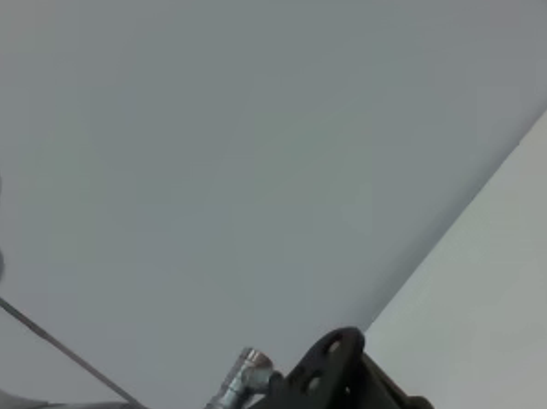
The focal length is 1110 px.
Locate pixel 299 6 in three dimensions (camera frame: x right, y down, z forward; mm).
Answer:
(17, -132, 738)

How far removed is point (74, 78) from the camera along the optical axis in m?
0.704

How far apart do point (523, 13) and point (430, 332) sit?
0.241 metres

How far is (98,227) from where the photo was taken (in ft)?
2.387

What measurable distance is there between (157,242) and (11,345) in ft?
0.376

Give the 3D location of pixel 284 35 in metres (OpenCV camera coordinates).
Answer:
(0.007, -0.112, 0.739)

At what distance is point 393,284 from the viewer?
0.795m

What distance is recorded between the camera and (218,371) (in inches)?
30.33

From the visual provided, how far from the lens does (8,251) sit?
71.4 cm

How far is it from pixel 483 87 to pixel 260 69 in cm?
16.4

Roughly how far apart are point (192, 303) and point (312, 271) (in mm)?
87

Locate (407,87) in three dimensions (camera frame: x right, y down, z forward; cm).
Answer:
(9.3, -8.1, 77.0)

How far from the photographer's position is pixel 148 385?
75.8 cm

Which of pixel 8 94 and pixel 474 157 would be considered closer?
pixel 8 94

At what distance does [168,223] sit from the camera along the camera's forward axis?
0.740 metres

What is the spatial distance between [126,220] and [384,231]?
0.183m

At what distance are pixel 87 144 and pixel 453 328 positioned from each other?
0.850 feet

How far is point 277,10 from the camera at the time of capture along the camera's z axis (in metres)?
0.734

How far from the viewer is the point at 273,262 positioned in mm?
767
